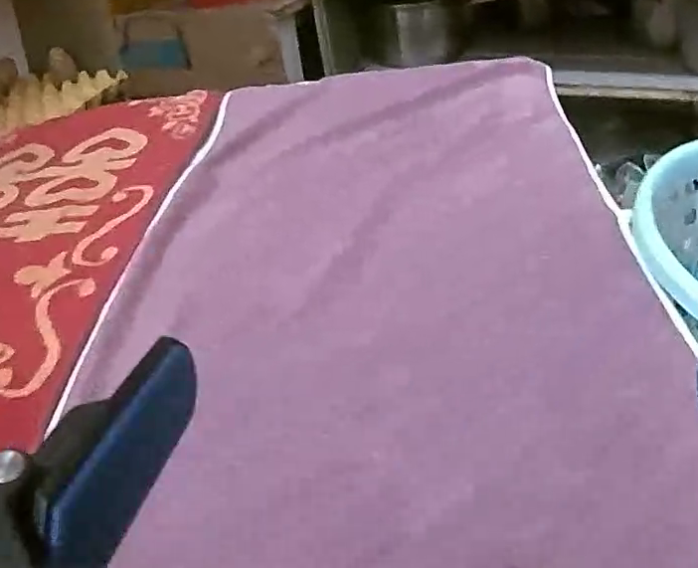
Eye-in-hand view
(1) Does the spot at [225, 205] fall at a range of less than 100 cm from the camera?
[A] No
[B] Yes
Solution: [B]
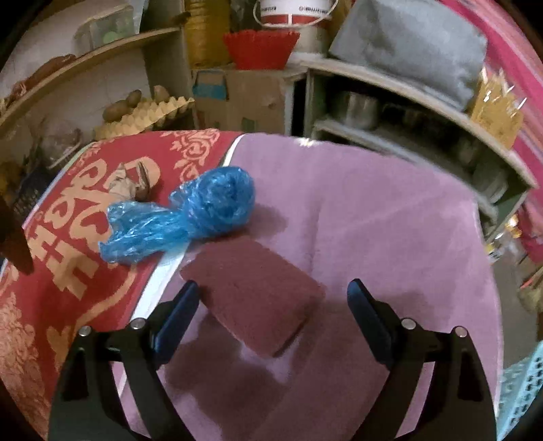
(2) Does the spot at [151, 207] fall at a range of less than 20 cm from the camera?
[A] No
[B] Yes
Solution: [B]
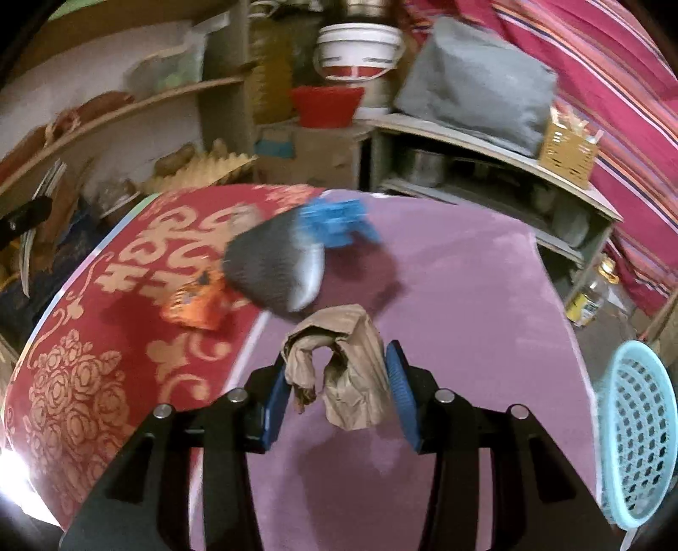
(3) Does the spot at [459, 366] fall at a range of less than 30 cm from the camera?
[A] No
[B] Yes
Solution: [B]
